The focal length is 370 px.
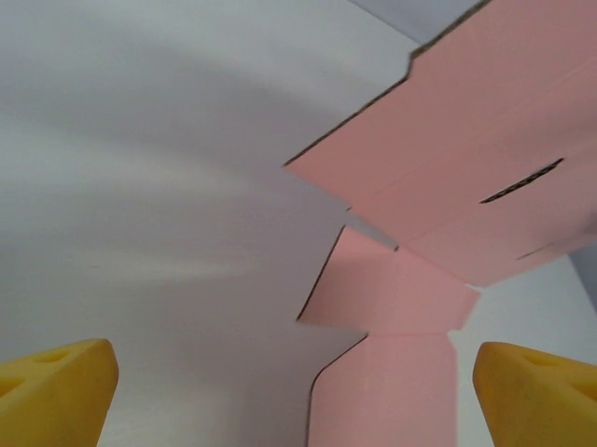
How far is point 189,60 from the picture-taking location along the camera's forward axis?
0.913 feet

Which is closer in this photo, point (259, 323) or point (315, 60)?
point (259, 323)

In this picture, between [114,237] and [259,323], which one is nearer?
[114,237]

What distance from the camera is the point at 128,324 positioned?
0.587 ft

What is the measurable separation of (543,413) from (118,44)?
0.288 meters

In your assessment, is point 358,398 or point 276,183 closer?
point 358,398

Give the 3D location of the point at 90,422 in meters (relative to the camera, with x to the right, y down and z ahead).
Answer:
(-0.047, 0.045, 0.082)

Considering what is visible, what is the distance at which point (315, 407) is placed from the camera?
0.214 meters

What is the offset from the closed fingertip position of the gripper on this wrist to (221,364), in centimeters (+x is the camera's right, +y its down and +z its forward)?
(-4.2, 4.2, 10.5)

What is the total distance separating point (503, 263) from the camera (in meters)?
0.245

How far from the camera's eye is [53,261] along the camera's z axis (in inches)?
6.72

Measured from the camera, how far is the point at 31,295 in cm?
16.0

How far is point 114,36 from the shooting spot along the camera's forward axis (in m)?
0.244

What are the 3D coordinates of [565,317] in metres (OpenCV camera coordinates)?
(0.382, 0.132, 0.512)

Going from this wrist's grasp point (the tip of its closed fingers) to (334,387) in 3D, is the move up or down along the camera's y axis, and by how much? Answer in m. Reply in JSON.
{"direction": "down", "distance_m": 0.069}

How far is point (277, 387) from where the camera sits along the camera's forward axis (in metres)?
0.211

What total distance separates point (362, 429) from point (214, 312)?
0.394ft

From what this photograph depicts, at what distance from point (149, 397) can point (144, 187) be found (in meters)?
0.113

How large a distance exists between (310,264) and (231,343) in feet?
0.281

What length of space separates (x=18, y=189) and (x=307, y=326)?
0.585ft

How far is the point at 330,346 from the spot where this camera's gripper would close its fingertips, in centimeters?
16.3

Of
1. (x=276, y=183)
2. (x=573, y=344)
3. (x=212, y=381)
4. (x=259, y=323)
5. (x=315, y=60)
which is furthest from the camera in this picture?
(x=573, y=344)

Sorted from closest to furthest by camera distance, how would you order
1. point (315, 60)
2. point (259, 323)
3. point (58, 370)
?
point (58, 370), point (259, 323), point (315, 60)

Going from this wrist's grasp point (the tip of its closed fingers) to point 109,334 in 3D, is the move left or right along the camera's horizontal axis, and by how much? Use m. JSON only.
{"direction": "left", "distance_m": 0.090}

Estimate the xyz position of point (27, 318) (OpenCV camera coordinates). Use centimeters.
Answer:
(-11.6, 4.1, 15.6)

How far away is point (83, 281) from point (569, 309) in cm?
62.6

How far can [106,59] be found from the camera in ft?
0.766
